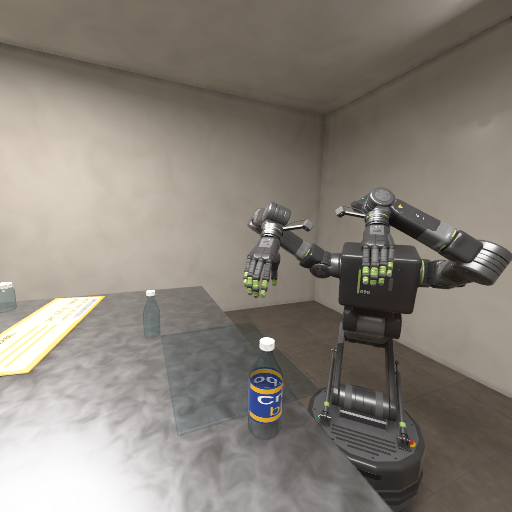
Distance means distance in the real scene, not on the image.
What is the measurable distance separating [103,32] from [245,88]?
1323mm

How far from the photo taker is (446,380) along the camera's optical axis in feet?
6.46

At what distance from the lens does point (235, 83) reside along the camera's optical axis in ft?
8.77

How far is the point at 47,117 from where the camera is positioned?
7.560ft

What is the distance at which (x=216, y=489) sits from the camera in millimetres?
451

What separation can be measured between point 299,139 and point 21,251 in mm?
3228

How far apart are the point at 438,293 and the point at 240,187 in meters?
2.27

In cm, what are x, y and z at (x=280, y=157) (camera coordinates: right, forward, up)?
(31.0, 326.9, 124.5)

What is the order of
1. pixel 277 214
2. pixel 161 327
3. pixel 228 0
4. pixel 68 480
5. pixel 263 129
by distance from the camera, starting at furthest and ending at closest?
1. pixel 263 129
2. pixel 228 0
3. pixel 161 327
4. pixel 277 214
5. pixel 68 480

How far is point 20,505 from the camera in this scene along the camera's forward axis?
0.42 metres

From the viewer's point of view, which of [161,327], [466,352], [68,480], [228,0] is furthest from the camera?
[466,352]

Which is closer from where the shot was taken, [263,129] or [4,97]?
[4,97]

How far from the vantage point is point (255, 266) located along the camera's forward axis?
672 millimetres

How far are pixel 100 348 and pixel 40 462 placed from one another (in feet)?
1.46

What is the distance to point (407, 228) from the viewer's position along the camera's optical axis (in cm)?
71.3

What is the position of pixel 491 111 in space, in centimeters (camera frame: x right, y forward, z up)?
(166.4, 182.8, 102.1)

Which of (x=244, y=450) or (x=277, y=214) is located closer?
(x=244, y=450)

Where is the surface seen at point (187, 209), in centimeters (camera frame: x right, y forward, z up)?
(-76.9, 290.5, 52.2)

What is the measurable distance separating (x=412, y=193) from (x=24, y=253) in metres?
3.61

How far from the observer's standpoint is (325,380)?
6.329ft

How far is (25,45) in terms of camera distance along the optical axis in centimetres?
214.7

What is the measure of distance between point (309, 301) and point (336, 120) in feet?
7.97

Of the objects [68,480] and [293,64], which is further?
[293,64]
